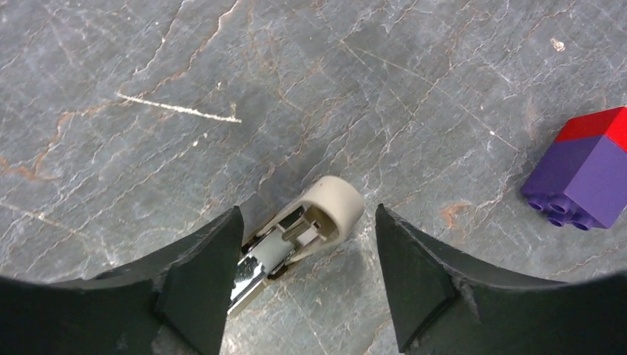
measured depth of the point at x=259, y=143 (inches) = 7.1
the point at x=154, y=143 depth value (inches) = 6.9
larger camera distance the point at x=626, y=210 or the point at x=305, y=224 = point at x=626, y=210
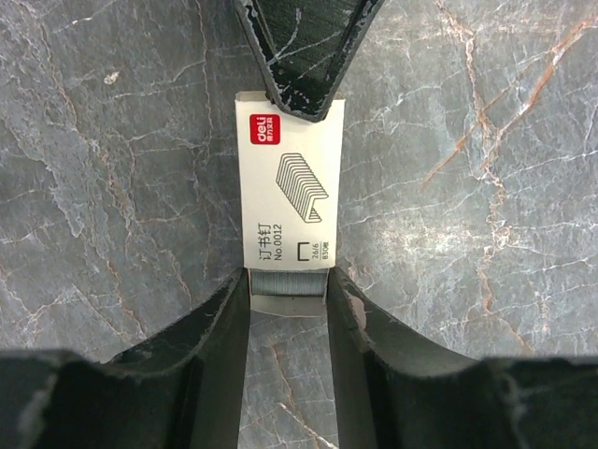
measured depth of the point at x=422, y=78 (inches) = 5.2
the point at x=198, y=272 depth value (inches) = 6.0
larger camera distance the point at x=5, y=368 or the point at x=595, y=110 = point at x=595, y=110
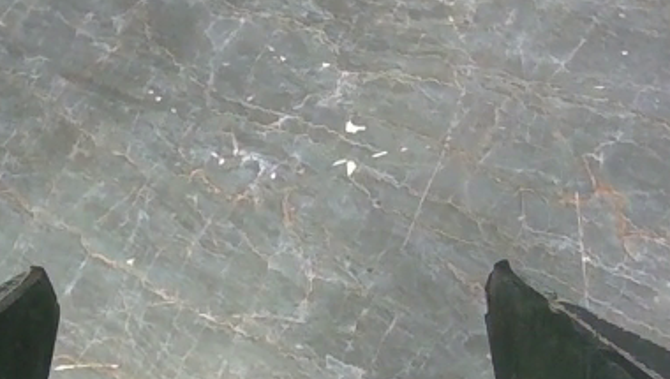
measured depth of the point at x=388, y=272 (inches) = 15.2
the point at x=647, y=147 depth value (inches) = 16.0
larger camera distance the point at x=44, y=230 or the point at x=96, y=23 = point at x=96, y=23
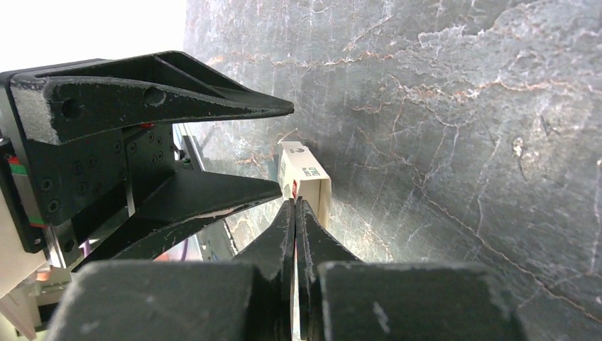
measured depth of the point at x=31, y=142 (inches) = 4.3
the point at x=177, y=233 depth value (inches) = 6.7
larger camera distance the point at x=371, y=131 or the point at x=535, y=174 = point at x=371, y=131
